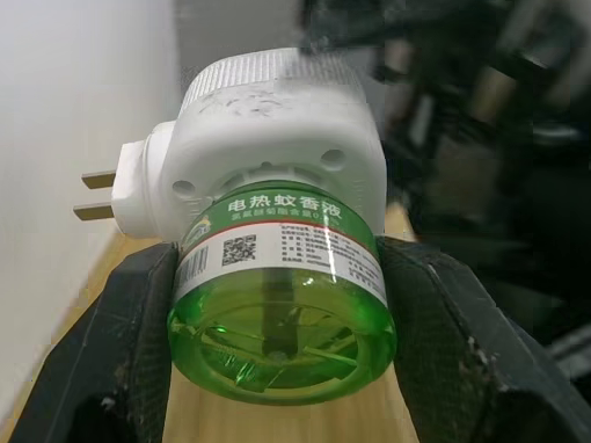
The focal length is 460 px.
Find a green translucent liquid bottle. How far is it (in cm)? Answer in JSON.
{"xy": [281, 321], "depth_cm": 7.3}
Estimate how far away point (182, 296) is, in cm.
7.7
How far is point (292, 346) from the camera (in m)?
0.077
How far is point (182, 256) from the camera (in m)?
0.088
